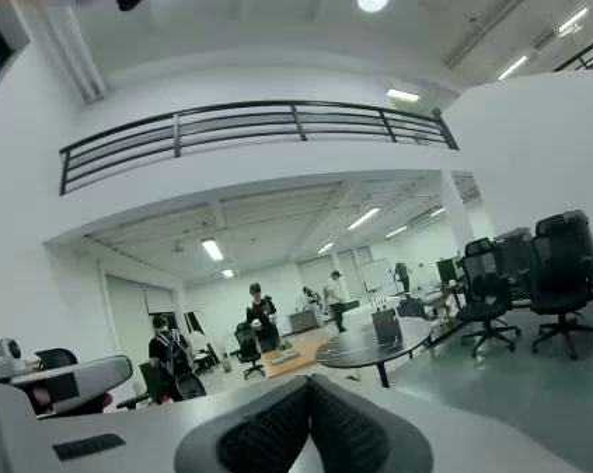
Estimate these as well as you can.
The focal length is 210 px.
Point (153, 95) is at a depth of 2666 mm.
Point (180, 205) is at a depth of 2225 mm.
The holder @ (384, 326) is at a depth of 1272 mm.
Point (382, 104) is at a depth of 3740 mm.
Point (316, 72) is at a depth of 3696 mm.
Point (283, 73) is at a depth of 3443 mm.
